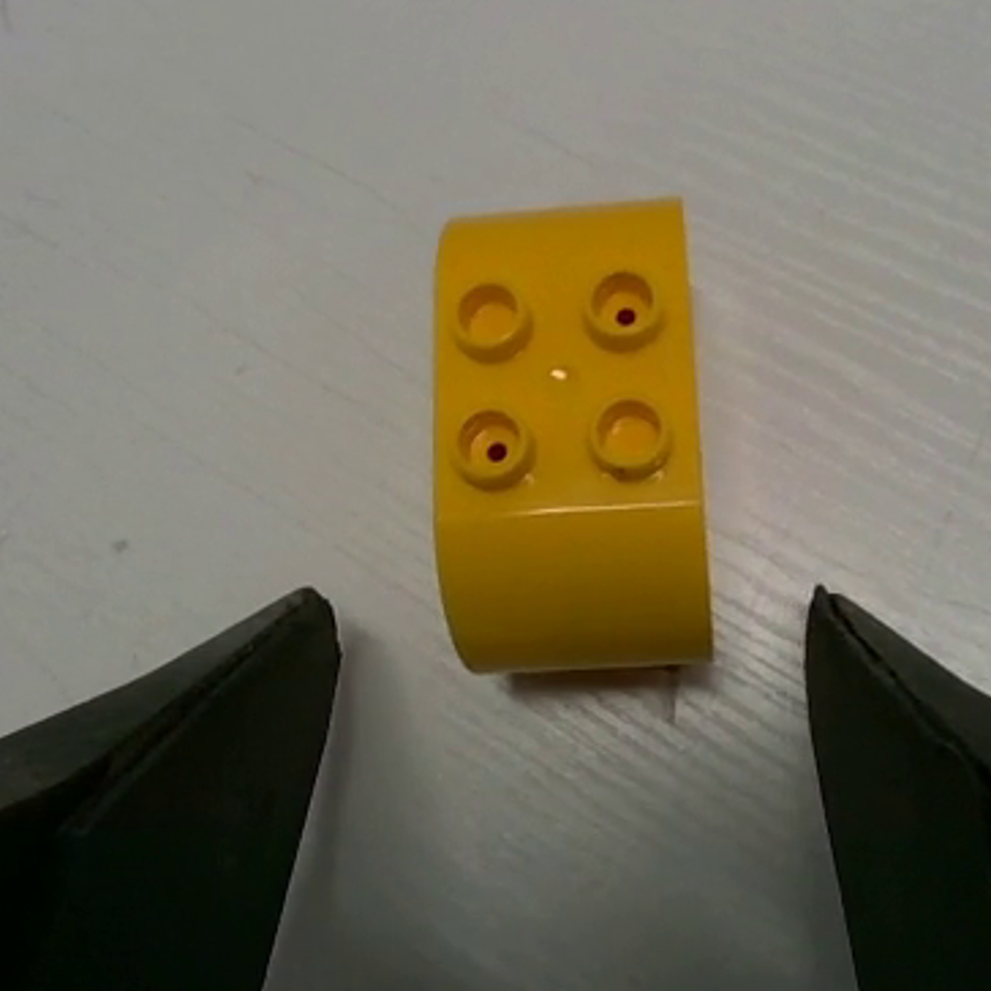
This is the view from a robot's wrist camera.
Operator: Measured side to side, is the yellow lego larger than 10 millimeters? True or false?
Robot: True.
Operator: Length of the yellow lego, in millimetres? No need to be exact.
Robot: Approx. 57 millimeters.
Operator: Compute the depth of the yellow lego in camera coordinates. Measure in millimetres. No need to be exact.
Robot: Approx. 122 millimeters.
